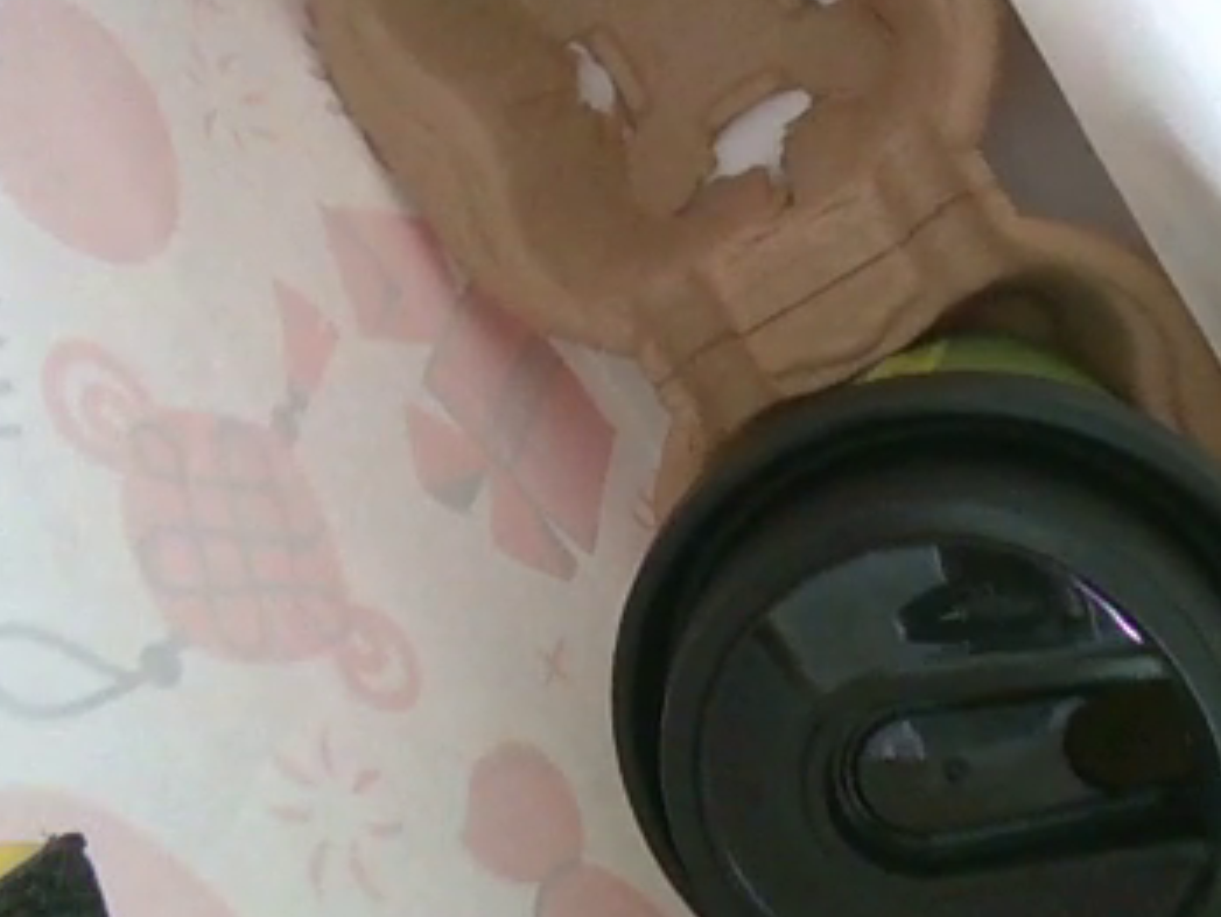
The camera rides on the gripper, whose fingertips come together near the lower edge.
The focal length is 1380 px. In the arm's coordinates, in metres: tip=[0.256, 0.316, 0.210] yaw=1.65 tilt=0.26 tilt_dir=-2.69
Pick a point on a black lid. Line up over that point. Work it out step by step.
Black lid: at (970, 680)
Going straight down, the gripper lands at: (830, 574)
Error right in the image: about 0.016 m
Error up in the image: about -0.012 m
Image right, in the arm's axes = (cos(yaw), sin(yaw)) = (cos(1.65), sin(1.65)) = (-0.079, 0.997)
Image up, in the arm's axes = (-sin(yaw), cos(yaw)) = (-0.997, -0.079)
Move = error right * image right + error up * image up = 0.016 * (-0.079, 0.997) + (-0.012) * (-0.997, -0.079) = (0.011, 0.017) m
New position = tip + move = (0.256, 0.316) + (0.011, 0.017) = (0.267, 0.333) m
Distance to move = sqrt(0.011^2 + 0.017^2) = 0.02025 m
Lined up to begin with (within 0.02 m)? 0.02025 >= 0.02, so no
